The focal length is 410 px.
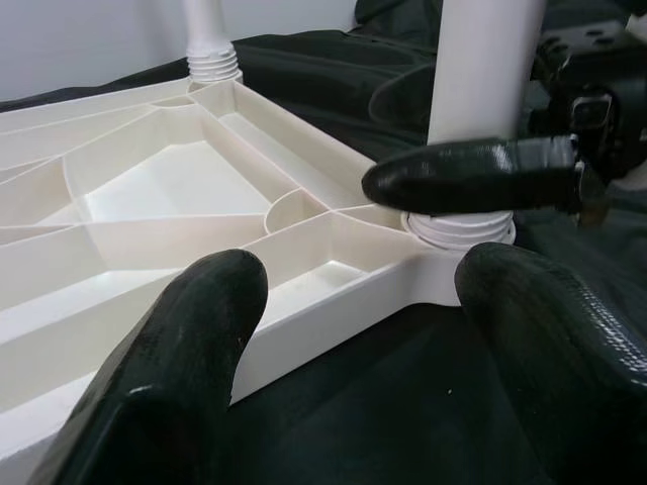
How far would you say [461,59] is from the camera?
0.365 ft

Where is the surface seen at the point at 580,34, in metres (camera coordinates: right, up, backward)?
(0.085, 0.072, -0.136)

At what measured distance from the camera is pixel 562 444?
0.07 meters

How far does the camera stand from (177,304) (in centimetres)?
6.8

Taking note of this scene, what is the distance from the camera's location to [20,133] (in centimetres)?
24.0

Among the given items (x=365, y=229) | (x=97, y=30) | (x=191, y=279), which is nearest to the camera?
(x=191, y=279)

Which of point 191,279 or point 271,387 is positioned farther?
point 271,387

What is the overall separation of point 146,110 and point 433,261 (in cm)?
23.0

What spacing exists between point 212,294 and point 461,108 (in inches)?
3.46

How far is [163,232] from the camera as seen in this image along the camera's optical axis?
0.16m

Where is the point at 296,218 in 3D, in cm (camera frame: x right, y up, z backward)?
(-1.2, 1.2, -16.9)

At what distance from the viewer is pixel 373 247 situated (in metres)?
0.15

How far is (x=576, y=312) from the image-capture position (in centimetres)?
6.2

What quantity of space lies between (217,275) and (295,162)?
17.6 centimetres

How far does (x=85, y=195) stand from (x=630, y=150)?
0.24 metres

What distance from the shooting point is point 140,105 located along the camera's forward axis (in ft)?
0.90

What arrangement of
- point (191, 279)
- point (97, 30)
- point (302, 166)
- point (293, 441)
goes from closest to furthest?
1. point (191, 279)
2. point (293, 441)
3. point (302, 166)
4. point (97, 30)

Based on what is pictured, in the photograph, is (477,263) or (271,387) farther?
(271,387)

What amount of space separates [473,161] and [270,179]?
114mm

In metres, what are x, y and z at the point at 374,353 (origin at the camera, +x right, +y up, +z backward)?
(0.016, -0.035, -0.140)

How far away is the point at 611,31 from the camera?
132 millimetres

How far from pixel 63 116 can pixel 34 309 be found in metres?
0.17

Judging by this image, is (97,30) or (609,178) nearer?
(609,178)
